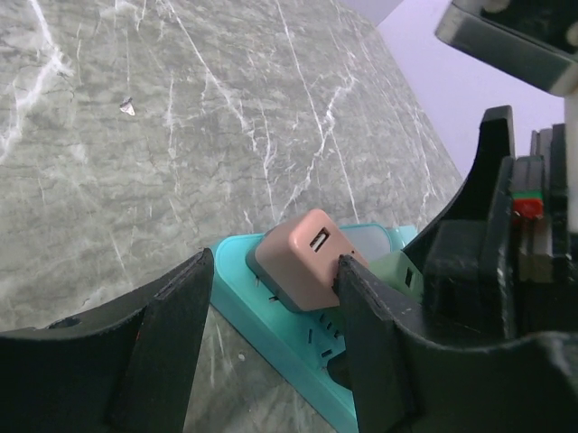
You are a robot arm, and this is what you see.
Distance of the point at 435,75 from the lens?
68.2 centimetres
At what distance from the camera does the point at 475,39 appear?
9.1 centimetres
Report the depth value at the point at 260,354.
19.8 centimetres
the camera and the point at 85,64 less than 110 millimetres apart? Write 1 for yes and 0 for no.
0
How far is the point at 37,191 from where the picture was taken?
15.8 centimetres
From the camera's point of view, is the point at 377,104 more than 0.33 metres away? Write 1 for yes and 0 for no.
1
